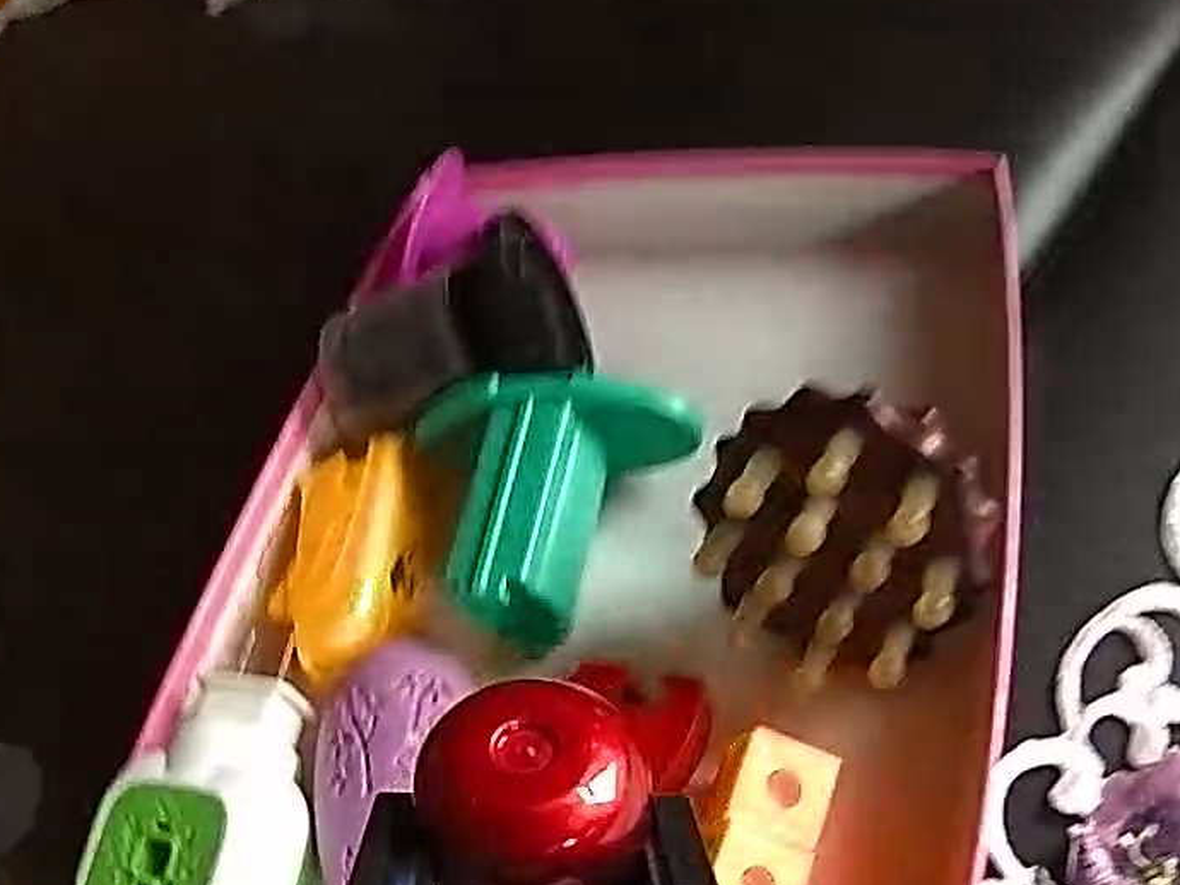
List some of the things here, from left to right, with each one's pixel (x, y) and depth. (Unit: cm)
1. yellow plastic toy: [353, 579]; 25.5 cm
2. green plastic toy: [548, 449]; 24.7 cm

